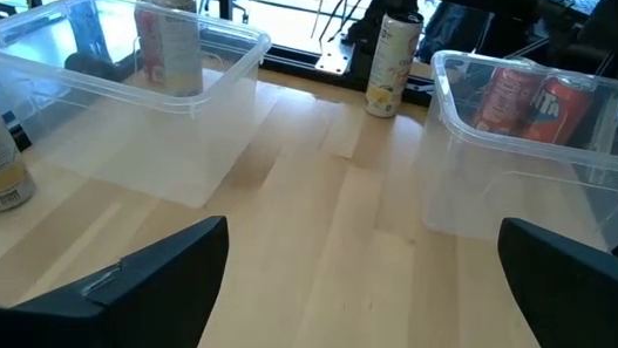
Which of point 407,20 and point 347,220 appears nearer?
point 347,220

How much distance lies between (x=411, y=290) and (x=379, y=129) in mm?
275

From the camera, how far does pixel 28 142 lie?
1.539 feet

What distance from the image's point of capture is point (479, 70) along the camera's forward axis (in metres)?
0.496

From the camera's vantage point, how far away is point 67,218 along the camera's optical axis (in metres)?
0.393

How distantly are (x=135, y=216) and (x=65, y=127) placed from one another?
4.52 inches

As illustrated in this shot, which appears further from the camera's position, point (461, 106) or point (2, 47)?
point (461, 106)

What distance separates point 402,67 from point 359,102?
101 millimetres

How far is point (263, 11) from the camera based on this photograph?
329.2 centimetres

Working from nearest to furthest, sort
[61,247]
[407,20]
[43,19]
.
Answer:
[61,247] < [43,19] < [407,20]

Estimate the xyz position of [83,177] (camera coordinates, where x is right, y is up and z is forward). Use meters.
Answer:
(-0.259, -0.004, 0.439)

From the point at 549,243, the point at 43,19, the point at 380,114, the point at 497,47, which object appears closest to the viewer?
the point at 549,243

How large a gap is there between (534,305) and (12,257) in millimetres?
424

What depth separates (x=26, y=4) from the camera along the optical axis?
2.686 metres

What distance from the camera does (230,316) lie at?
0.334 m

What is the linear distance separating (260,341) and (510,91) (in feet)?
1.467

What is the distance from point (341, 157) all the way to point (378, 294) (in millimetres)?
206

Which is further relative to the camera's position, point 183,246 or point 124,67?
point 124,67

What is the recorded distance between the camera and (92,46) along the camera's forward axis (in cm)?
50.1

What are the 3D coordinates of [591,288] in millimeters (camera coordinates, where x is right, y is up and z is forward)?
(54, -22, 71)

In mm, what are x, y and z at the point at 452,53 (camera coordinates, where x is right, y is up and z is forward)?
(185, 156, 482)

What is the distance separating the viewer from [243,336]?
1.056 feet

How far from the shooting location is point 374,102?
23.43 inches
